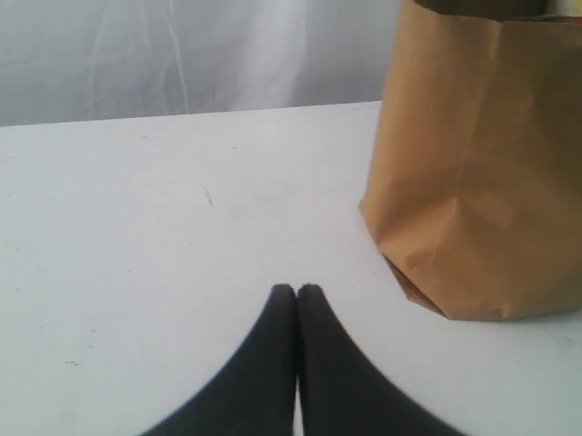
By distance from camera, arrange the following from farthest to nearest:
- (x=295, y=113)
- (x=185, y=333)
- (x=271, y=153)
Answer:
(x=295, y=113), (x=271, y=153), (x=185, y=333)

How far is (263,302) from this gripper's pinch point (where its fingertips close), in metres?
0.25

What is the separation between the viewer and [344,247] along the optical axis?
0.44m

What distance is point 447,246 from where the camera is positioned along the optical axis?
353mm

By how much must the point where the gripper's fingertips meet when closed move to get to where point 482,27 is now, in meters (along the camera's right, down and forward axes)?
(0.096, -0.118, 0.109)

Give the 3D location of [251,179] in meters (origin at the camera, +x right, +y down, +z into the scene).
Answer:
(-0.047, -0.022, 0.542)

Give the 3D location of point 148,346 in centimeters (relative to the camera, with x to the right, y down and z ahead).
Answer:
(-10.1, 10.7, 32.3)

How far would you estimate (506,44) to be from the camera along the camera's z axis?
9.06 inches

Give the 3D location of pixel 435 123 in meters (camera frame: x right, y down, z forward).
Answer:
(0.092, -0.047, 0.285)

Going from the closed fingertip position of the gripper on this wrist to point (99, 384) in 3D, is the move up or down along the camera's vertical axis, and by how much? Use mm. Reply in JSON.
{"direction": "down", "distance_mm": 90}

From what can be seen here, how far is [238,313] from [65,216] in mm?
224

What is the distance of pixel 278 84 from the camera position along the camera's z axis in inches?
31.85

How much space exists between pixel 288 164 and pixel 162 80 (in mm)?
312

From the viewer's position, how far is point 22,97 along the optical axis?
70.5cm

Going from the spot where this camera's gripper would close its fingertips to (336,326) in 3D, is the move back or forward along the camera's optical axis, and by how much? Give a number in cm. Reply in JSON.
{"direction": "back", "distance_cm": 2.8}

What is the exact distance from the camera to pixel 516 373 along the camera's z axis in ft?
1.05

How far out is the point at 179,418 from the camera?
0.06 m

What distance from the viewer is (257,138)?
0.65m

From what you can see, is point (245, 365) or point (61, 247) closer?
point (245, 365)

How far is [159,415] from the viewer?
280 mm

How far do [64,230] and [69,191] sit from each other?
0.08 meters

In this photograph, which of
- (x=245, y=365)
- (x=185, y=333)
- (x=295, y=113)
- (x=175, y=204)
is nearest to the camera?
(x=245, y=365)

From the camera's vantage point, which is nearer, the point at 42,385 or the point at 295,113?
the point at 42,385

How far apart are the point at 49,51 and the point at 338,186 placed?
492 millimetres

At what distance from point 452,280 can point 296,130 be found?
385mm

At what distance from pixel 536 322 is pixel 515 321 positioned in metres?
0.02

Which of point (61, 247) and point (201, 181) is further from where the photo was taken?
point (201, 181)
